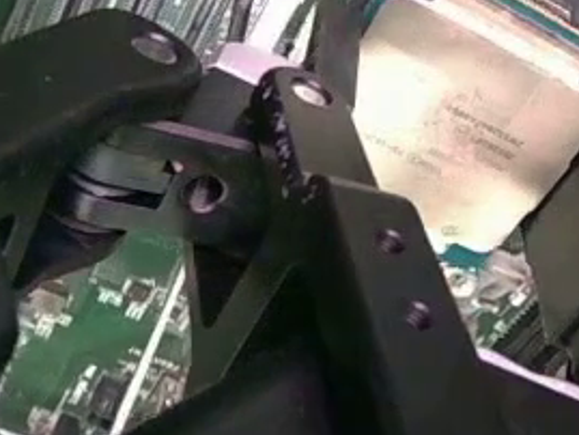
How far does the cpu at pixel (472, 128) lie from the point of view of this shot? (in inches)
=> Around 5.6in.
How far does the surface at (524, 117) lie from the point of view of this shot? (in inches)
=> Around 5.5in.
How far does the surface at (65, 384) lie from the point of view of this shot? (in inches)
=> Around 8.8in.
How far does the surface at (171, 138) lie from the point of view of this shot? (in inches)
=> Around 4.0in.
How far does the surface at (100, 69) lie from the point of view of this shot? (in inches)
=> Around 3.9in.
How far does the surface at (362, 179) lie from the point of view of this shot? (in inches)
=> Around 4.0in.
